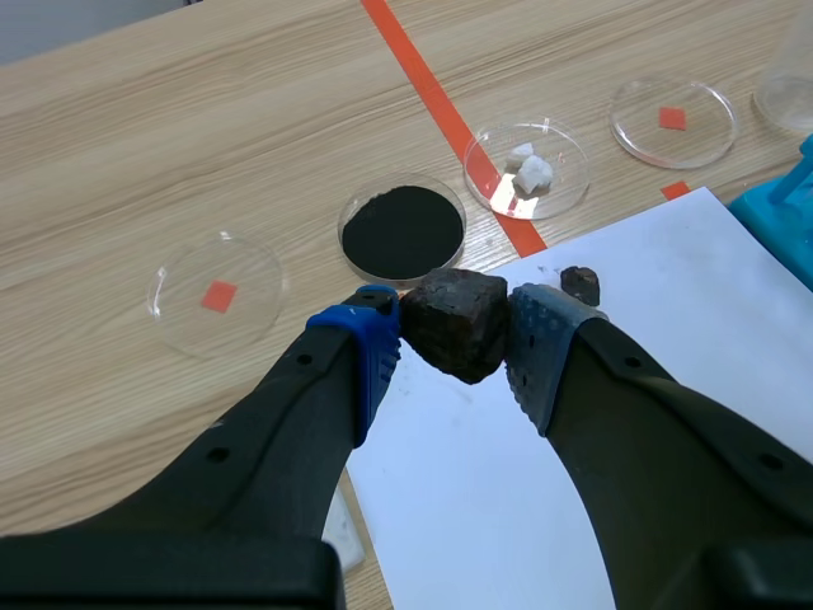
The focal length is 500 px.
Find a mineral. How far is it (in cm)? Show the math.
Location: (457, 318)
Edges: (447, 374), (459, 270)
Apparent size = sqrt((459 - 447)^2 + (374 - 270)^2) = 105 px
True size ≈ 3.2 cm
Distance from the camera = focal length * true size / apparent size = 500 * 3.2 / 105 = 15.2 cm
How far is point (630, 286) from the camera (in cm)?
32.1
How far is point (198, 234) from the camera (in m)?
0.361
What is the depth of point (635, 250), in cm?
33.2
